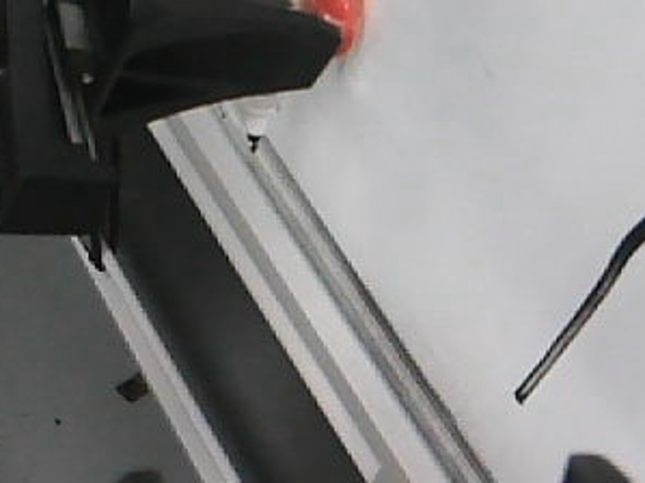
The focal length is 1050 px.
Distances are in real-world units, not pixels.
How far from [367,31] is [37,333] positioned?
107.6cm

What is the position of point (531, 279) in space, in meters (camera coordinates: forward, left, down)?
(0.266, -0.053, 0.010)

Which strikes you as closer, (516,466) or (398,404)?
(516,466)

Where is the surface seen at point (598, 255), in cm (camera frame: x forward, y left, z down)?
(23.8, -6.3, 0.3)

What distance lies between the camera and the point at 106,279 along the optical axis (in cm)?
79.0

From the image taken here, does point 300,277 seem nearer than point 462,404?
No

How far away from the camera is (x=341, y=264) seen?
0.373 metres

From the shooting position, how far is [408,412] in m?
0.389

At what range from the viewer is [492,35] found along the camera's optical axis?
0.791ft

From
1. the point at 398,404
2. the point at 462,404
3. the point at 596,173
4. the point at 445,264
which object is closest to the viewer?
the point at 596,173

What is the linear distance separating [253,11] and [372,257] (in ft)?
0.398

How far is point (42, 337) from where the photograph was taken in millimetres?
1292

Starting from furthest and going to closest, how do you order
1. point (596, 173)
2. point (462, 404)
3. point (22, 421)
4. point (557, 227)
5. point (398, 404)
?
point (22, 421)
point (398, 404)
point (462, 404)
point (557, 227)
point (596, 173)

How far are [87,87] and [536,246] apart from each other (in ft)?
0.369

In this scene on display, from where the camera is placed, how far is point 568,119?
0.749 ft

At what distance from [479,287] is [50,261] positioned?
1.119 meters

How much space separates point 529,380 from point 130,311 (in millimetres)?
522

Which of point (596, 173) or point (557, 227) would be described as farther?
point (557, 227)

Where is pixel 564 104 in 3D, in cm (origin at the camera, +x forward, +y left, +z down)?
(22.8, -5.3, -3.0)

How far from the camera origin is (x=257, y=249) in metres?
0.442

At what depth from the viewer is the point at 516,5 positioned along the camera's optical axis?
0.229 meters

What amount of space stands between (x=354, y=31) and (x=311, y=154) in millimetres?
78

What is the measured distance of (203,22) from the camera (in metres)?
0.236
